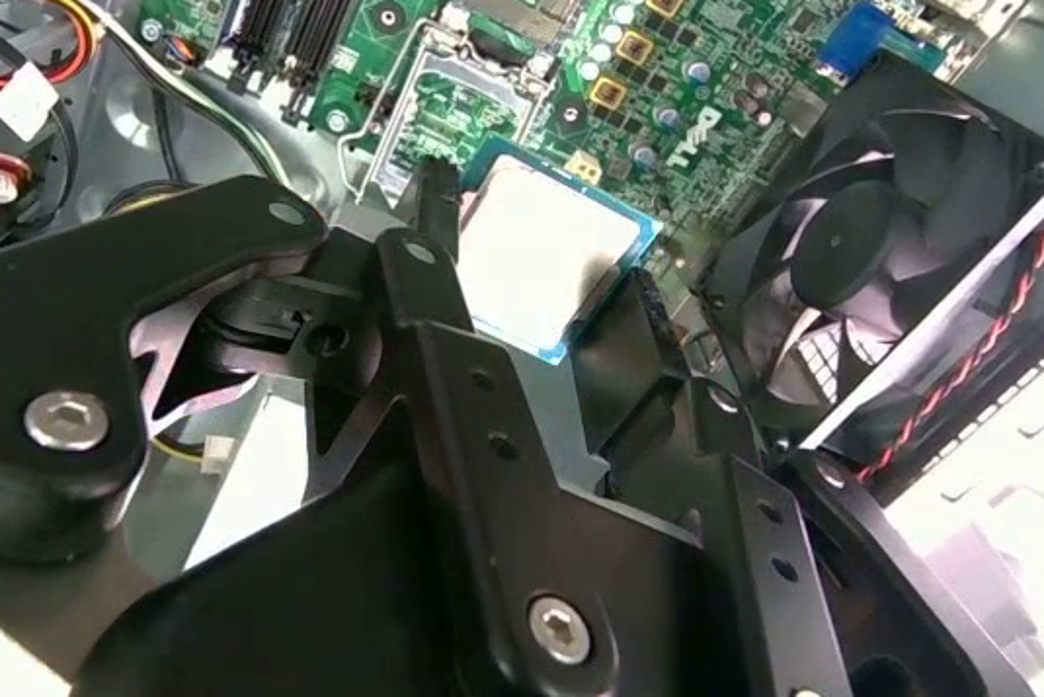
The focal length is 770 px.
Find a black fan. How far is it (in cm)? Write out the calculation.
Pixel: (904, 188)
Edges: (730, 364), (978, 107)
Apparent span = sqrt((978 - 730)^2 + (364 - 107)^2) = 357 px
Actual span ≈ 9.4 cm
Depth = focal length * actual span / apparent span = 770 * 9.4 / 357 = 20.3 cm
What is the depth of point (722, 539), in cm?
8.8
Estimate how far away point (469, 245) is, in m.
0.145
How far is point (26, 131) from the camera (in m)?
0.214
